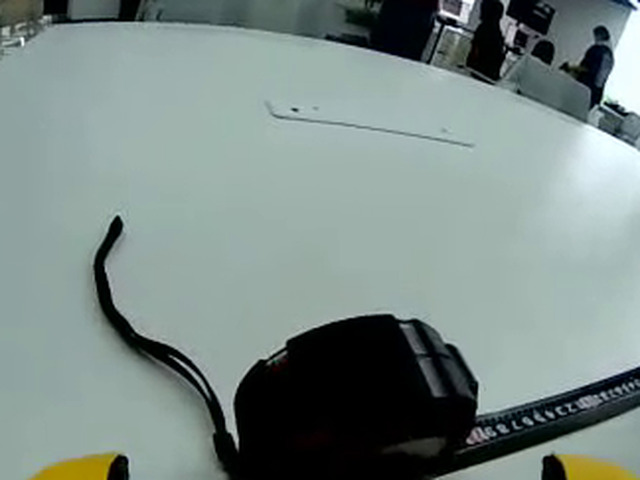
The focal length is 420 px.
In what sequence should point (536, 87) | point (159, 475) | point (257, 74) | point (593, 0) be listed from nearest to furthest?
1. point (159, 475)
2. point (257, 74)
3. point (536, 87)
4. point (593, 0)

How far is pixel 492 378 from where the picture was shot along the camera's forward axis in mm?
228

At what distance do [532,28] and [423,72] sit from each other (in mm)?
3566

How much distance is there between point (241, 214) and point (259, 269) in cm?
5.9

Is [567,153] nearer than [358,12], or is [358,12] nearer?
[567,153]

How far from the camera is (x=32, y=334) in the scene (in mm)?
177

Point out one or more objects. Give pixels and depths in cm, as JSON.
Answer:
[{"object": "case", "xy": [350, 419], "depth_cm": 10.9}]

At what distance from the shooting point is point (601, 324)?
0.982 feet

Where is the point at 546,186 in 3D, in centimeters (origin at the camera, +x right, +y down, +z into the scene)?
(32.7, -8.4, 54.1)

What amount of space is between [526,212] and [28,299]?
48.0 cm

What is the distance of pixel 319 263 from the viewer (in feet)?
0.908

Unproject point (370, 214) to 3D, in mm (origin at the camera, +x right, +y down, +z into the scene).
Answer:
(41, -21, 343)

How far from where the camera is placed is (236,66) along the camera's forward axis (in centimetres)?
62.3

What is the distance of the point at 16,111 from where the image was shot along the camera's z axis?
0.367m

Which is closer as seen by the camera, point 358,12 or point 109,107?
point 109,107

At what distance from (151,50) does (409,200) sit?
544 mm

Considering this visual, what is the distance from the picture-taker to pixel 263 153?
38.9 cm

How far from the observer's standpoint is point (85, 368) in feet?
0.568
